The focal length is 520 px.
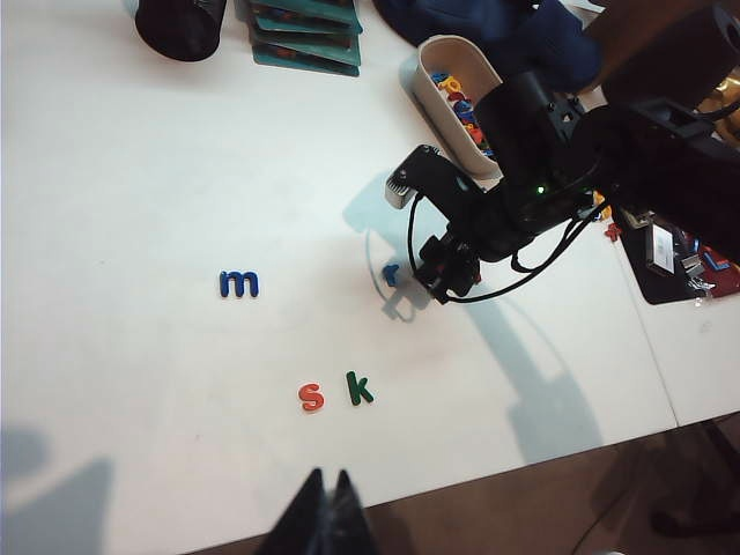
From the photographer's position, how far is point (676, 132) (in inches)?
12.56

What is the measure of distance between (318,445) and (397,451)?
77 mm

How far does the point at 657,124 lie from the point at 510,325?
321 millimetres

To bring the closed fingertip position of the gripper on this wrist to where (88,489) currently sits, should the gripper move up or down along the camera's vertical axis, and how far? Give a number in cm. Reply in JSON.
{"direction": "down", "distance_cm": 11.6}

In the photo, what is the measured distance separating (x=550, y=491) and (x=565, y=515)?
0.071 meters

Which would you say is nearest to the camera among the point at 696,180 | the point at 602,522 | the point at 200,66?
the point at 696,180

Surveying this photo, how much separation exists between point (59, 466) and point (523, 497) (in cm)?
126.4

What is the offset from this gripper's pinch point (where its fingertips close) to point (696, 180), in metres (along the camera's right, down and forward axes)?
(0.196, -0.096, 0.216)

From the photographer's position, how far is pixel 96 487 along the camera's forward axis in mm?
387

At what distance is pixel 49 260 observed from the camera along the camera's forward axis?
0.429 meters

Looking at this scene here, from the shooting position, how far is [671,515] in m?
1.578

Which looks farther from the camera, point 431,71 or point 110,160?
point 431,71

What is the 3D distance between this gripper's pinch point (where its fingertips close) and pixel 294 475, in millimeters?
379

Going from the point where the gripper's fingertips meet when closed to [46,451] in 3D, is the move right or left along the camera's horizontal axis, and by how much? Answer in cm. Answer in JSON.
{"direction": "left", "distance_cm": 23.3}

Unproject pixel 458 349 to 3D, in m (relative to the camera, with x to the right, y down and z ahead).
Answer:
(0.084, 0.076, 0.563)

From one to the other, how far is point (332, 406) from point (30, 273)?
271mm

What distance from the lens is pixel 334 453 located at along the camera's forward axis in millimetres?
466

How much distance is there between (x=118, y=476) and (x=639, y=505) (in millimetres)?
1582

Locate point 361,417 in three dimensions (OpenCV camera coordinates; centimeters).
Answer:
(-1.7, 13.0, 48.9)

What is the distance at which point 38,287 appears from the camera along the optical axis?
41.9cm

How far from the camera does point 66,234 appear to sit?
0.443m

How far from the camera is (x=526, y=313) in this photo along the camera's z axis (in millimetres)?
622

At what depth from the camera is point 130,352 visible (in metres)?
0.429

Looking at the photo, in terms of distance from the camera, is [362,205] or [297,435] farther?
[362,205]

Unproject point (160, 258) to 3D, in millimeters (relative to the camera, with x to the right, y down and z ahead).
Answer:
(-195, -18, 467)

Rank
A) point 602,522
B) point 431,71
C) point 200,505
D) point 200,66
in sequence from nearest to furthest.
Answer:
point 200,505 < point 200,66 < point 431,71 < point 602,522

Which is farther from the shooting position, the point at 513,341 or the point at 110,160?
the point at 513,341
